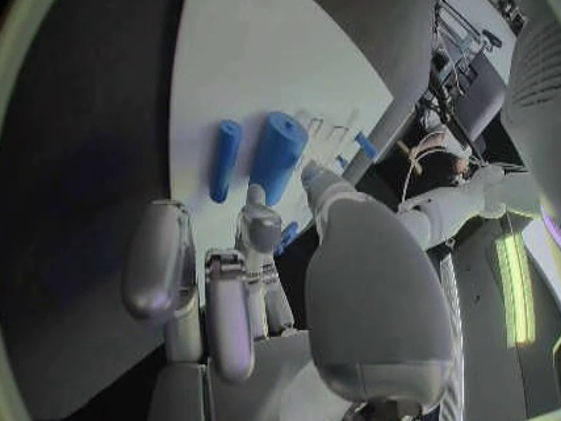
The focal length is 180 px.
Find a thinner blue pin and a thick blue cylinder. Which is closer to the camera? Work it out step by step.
Thinner blue pin: pixel (224, 161), depth ~ 10.1 cm
Thick blue cylinder: pixel (279, 155), depth ~ 12.3 cm
Depths: 10.1 < 12.3
Answer: thinner blue pin
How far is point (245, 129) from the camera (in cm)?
11.5
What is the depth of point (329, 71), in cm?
12.8
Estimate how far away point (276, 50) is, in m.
0.085
